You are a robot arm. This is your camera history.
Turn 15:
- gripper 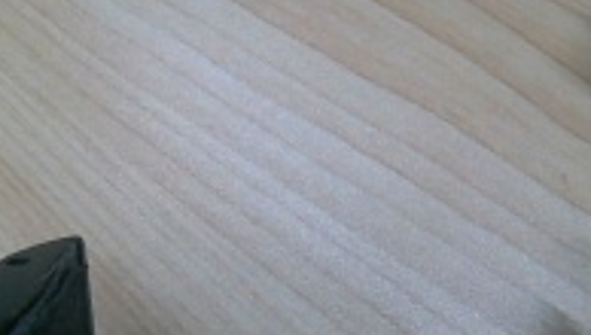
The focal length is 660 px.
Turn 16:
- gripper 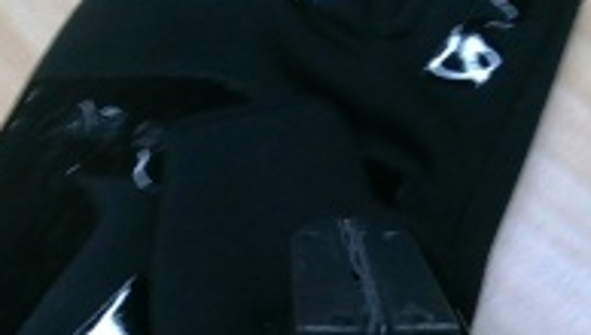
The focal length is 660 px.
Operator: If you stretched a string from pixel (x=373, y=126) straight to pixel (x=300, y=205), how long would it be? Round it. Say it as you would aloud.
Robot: one inch
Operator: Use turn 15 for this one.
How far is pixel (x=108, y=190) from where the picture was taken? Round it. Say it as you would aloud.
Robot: five inches
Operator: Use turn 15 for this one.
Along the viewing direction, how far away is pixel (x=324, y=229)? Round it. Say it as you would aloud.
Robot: four inches
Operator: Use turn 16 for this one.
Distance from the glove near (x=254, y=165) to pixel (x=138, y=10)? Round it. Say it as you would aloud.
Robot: two inches
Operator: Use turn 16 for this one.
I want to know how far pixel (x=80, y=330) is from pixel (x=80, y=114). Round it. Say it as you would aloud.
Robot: two inches
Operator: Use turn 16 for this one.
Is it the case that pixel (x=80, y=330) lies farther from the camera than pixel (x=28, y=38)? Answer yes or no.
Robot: no
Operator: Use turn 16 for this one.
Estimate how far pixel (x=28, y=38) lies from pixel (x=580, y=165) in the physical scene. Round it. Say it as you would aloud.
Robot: five inches
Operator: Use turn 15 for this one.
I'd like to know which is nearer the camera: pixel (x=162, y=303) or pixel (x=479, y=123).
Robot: pixel (x=162, y=303)
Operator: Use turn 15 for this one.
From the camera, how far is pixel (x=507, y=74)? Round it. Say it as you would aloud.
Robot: five inches
